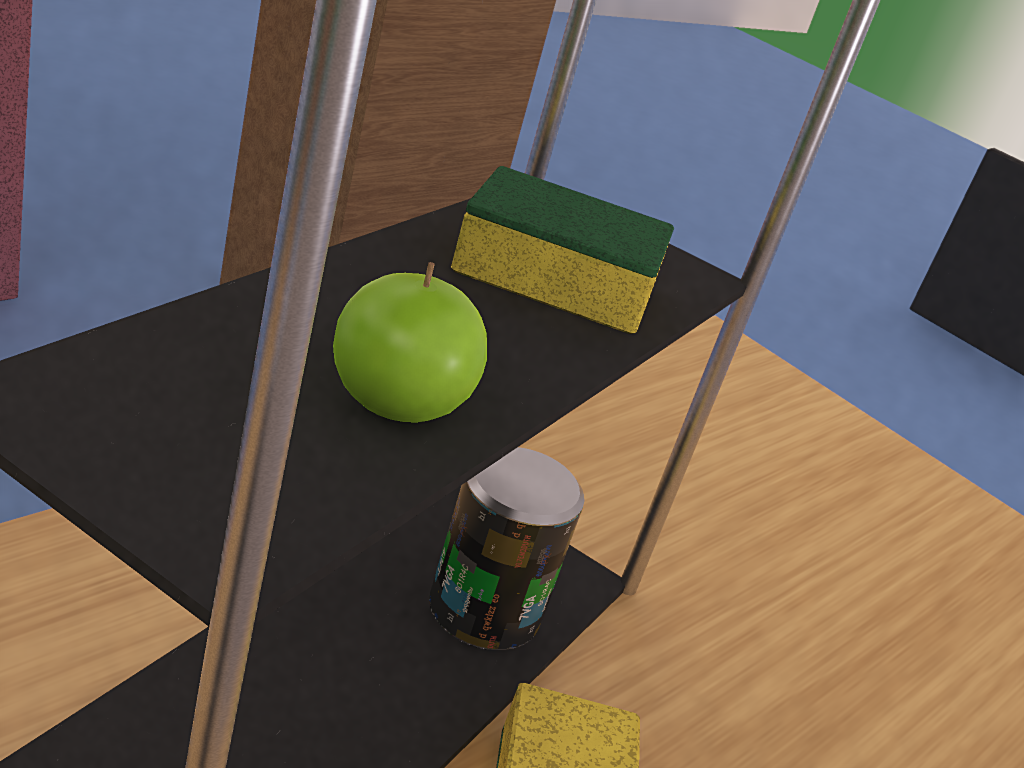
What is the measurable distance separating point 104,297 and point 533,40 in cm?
89.4

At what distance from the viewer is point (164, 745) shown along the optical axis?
62.5cm

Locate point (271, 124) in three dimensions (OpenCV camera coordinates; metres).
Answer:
(-0.371, -0.400, 1.838)

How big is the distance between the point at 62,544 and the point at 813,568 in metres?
0.545

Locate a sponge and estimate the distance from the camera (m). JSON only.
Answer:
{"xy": [562, 248], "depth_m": 0.606}

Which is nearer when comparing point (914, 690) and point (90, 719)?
point (90, 719)

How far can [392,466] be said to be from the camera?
47.0 centimetres

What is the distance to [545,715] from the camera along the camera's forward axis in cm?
66.5

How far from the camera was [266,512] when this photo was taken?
347 mm

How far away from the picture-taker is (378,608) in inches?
29.63

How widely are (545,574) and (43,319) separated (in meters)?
1.546

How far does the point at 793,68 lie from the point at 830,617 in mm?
4450

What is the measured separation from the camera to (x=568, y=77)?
73.5 cm

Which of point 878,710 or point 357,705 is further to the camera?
point 878,710

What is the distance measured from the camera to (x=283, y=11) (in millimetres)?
1759

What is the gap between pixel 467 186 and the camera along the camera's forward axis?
1.915m

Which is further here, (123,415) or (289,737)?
(289,737)

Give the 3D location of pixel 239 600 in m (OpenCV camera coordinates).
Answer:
(-0.083, 0.066, 0.362)
